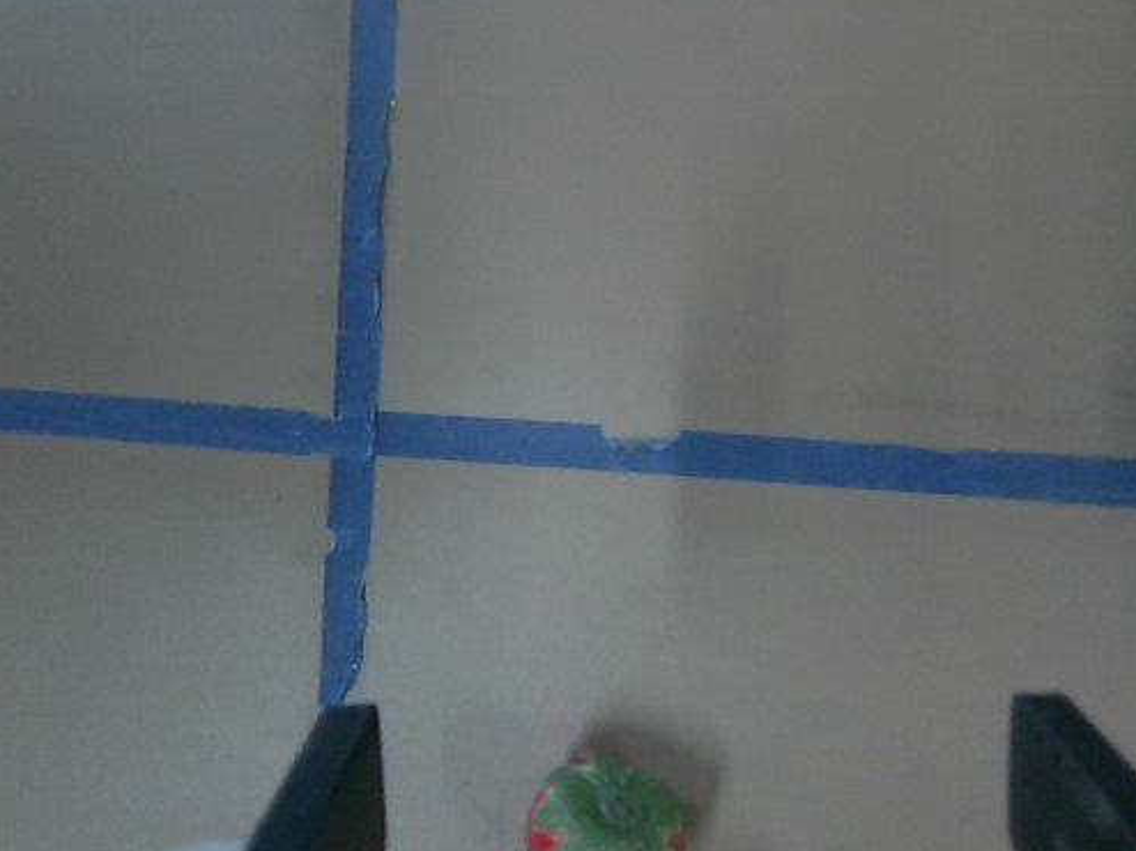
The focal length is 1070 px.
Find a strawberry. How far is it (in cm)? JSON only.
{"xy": [608, 833], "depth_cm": 20.4}
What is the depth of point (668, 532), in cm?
22.5
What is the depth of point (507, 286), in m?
0.227
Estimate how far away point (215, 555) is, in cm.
23.4
